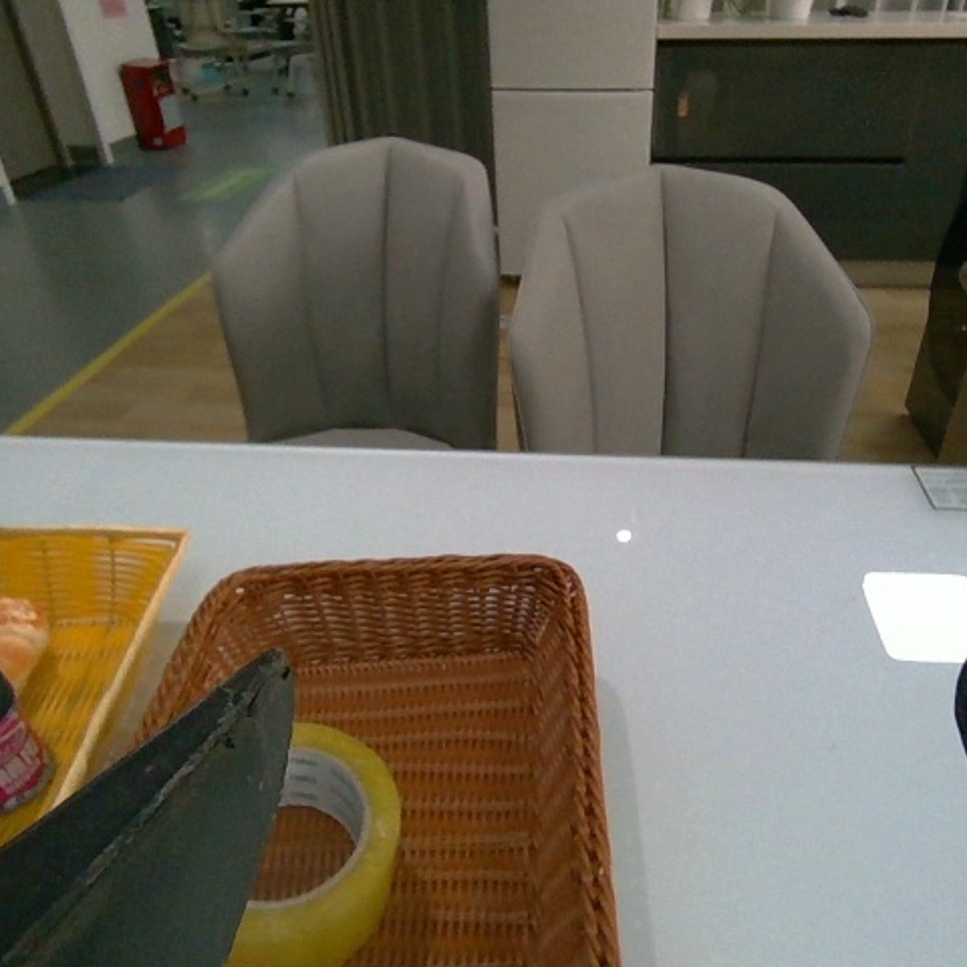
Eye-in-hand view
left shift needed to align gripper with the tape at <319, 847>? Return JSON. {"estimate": true}
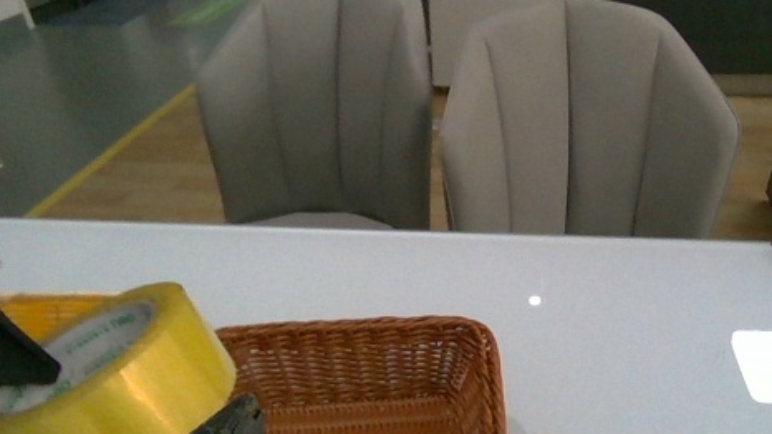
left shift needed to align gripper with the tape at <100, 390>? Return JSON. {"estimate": true}
